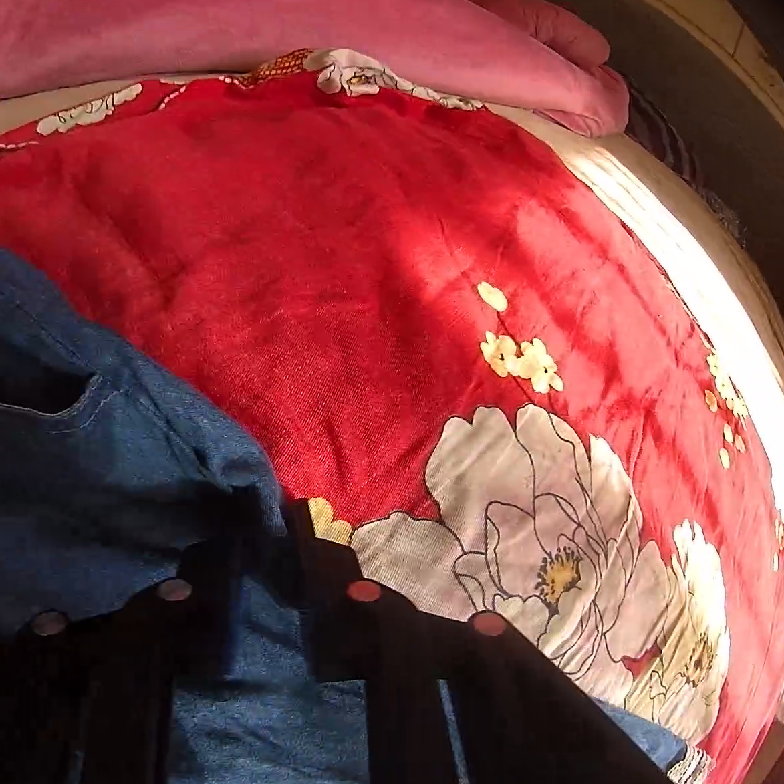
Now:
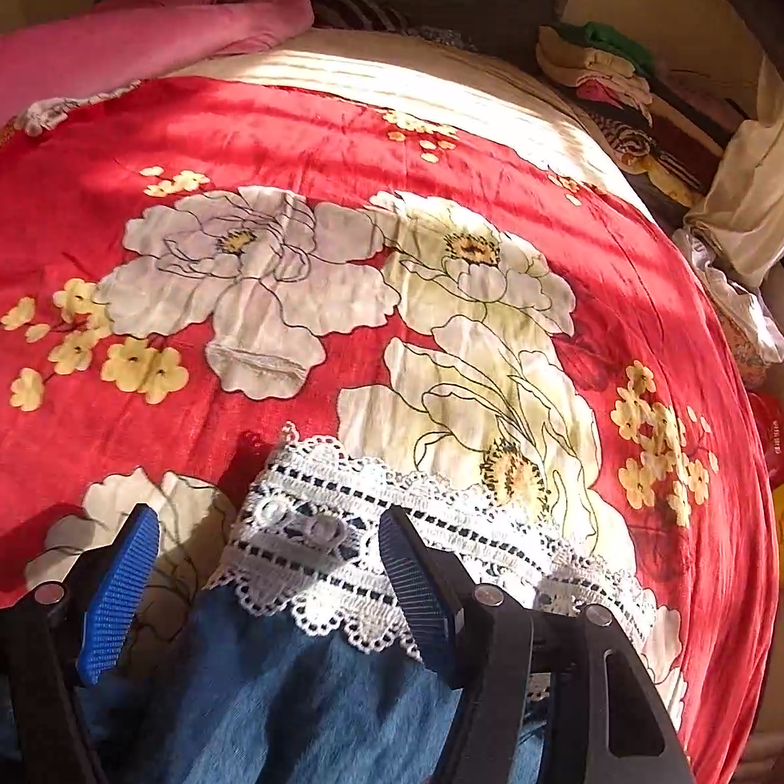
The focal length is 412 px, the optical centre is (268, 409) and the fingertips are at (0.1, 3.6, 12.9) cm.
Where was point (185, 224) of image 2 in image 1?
[517, 484]
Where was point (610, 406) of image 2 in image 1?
out of view
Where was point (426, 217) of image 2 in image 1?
[697, 594]
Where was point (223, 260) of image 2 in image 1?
[532, 612]
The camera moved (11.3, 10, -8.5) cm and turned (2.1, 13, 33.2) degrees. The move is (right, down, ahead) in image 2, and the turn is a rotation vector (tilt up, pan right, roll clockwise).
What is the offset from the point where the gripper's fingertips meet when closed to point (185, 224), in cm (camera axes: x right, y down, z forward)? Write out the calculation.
Match in image 1: (517, 484)
Lens distortion: too large to triangulate
Estimated depth ~ 23.0 cm
Right of the camera ~ -5.1 cm
Down from the camera ~ -11.3 cm
From the fingertips = (right, down, depth) - fingertips = (-5.1, -11.3, 23.0) - (0.1, 3.6, 12.9) = (-5.2, -14.9, 10.1) cm
Between the fingers? no
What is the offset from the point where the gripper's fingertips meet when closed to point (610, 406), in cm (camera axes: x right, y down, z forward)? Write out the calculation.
Match in image 1: out of view, so can't triangulate
Estimated depth ~ 17.9 cm
Right of the camera ~ 20.1 cm
Down from the camera ~ -0.2 cm
From the fingertips = (right, down, depth) - fingertips = (20.1, -0.2, 17.9) - (0.1, 3.6, 12.9) = (20.0, -3.8, 5.0) cm
Between the fingers? no
